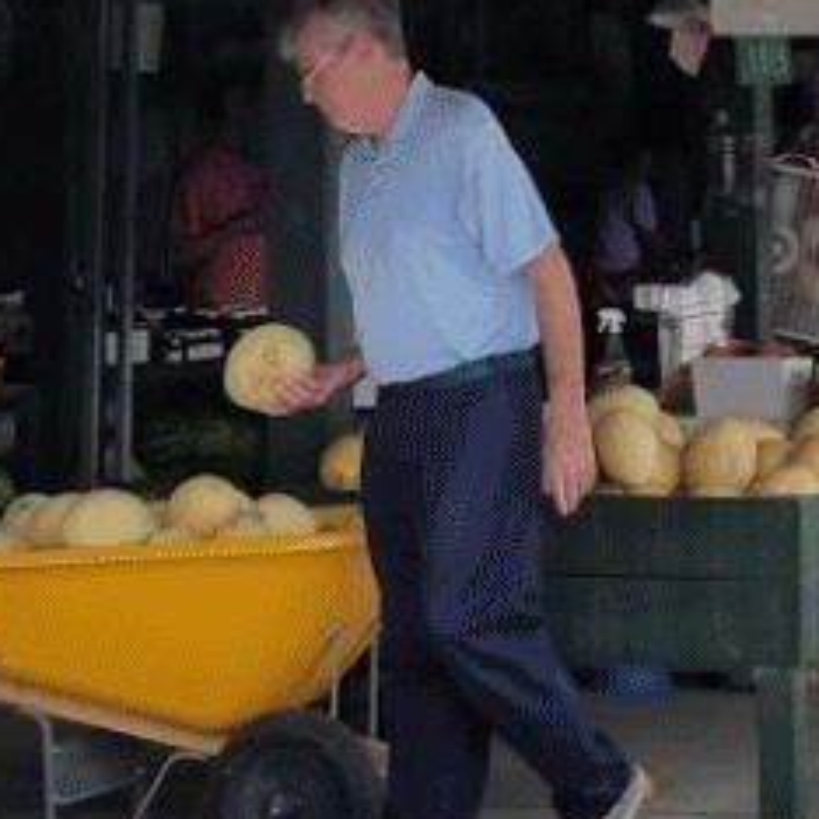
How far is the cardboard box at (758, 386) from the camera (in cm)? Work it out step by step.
Edge pixels: (691, 386), (809, 393)
Actual span ≈ 33.2 cm
Apparent span = √((809 − 691)² + (393 − 386)²) = 118 px
Focal length ≈ 3590 px
Distance from the camera = focal length × actual span ÷ apparent span = 3590 × 33.2 ÷ 118 = 1010.1 cm
